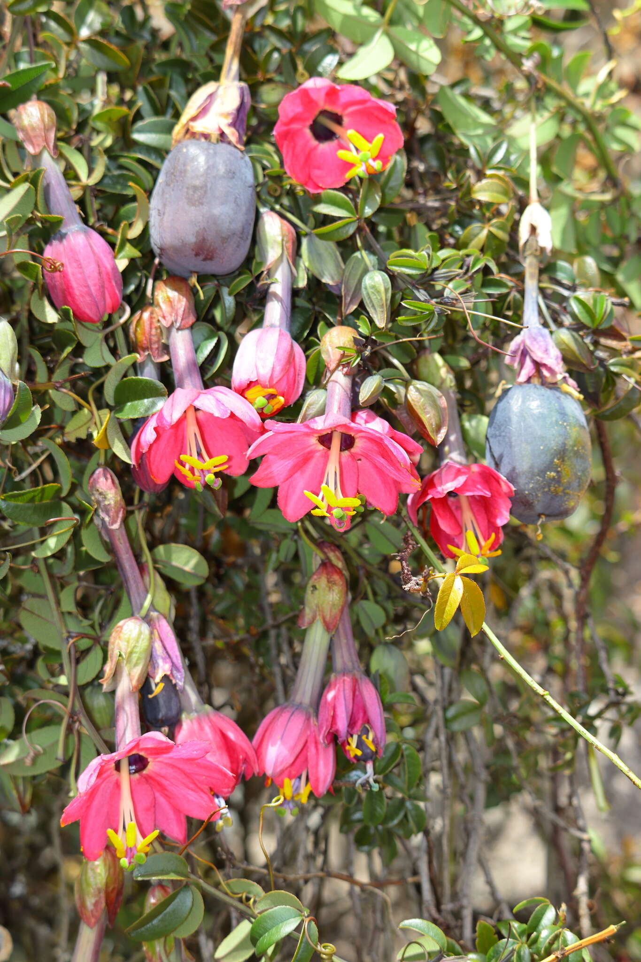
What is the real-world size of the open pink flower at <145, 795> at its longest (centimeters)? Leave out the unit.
6.1
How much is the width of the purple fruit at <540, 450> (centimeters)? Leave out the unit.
3.9
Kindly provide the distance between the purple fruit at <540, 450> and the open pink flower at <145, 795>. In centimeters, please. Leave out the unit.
19.3
